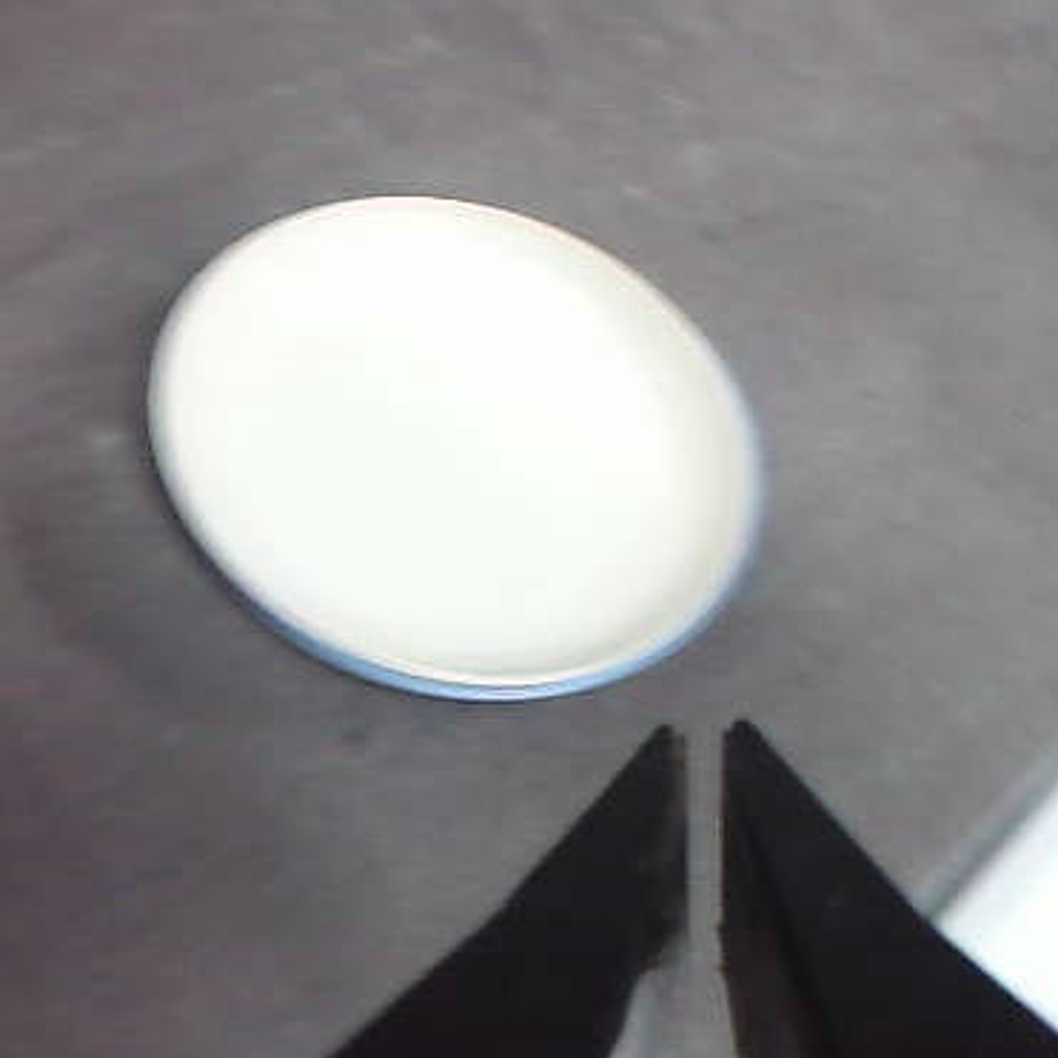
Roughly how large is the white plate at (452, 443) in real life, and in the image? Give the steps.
True span ~ 21.6 cm
Edges: (153, 368), (754, 528)
Span in the image = sqrt((754 - 153)**2 + (528 - 368)**2) = 622 px
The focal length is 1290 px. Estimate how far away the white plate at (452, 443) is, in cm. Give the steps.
Distance from the camera = focal length * true span / span in the image = 1290 * 21.6 / 622 = 44.8 cm
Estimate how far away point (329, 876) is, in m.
0.382
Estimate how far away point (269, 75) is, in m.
0.561
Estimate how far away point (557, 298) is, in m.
0.514
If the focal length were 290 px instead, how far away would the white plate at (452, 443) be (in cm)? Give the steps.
Distance from the camera = focal length * true span / span in the image = 290 * 21.6 / 622 = 10.1 cm
